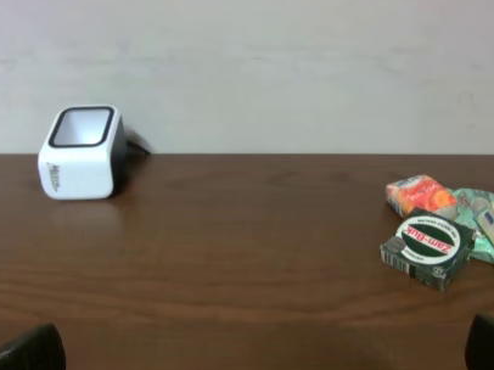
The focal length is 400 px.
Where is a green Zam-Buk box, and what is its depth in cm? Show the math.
Position in the image: (427, 250)
Edge pixels: (397, 231), (464, 263)
Apparent size = √((464 − 397)² + (263 − 231)²) = 74 px
Actual size ≈ 6.4 cm
Depth = focal length × actual size ÷ apparent size = 400 × 6.4 ÷ 74 = 34.6 cm
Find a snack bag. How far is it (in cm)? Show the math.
Position in the image: (416, 191)
Edge pixels: (386, 195), (454, 197)
Apparent size = √((454 − 386)² + (197 − 195)²) = 68 px
Actual size ≈ 7.3 cm
Depth = focal length × actual size ÷ apparent size = 400 × 7.3 ÷ 68 = 42.9 cm
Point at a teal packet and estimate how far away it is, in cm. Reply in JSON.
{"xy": [484, 252], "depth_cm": 38.1}
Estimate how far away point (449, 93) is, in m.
0.571
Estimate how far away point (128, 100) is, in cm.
58.6
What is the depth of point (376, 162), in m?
0.588
